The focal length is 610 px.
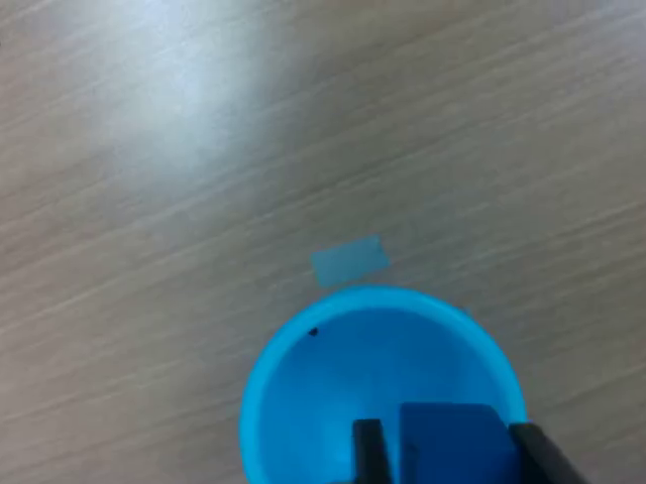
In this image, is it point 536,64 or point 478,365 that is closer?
point 478,365

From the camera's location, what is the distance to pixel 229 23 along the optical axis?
0.916 ft

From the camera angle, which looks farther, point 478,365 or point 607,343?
point 607,343

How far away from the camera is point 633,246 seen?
0.282 m

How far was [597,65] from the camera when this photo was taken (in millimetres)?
276

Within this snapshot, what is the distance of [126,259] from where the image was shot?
0.948 feet

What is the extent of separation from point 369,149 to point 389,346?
0.091 meters

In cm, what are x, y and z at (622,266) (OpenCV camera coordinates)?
(13.6, 1.0, 28.3)

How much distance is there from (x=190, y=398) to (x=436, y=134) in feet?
0.552

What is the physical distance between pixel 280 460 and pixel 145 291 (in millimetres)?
104

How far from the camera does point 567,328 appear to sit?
286 mm

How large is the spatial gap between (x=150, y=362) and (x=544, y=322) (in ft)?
0.604

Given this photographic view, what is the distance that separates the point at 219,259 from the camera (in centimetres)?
28.8

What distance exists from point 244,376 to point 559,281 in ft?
0.499

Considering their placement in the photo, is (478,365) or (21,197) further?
(21,197)

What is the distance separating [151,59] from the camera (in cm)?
28.1

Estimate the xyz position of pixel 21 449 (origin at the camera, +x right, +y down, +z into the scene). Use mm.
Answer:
(-143, 98, 297)

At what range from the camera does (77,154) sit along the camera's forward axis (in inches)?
11.24

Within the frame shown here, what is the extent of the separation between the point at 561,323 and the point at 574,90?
0.105 m

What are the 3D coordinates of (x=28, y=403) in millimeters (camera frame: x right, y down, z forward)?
(-139, 76, 295)

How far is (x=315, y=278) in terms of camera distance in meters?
0.287
